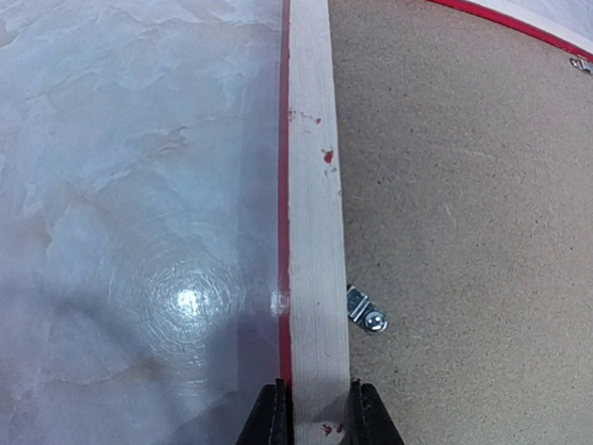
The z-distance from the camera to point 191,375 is 101 mm.
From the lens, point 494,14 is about 173 mm away.
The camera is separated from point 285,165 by 117 mm.
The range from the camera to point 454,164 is 136 mm.
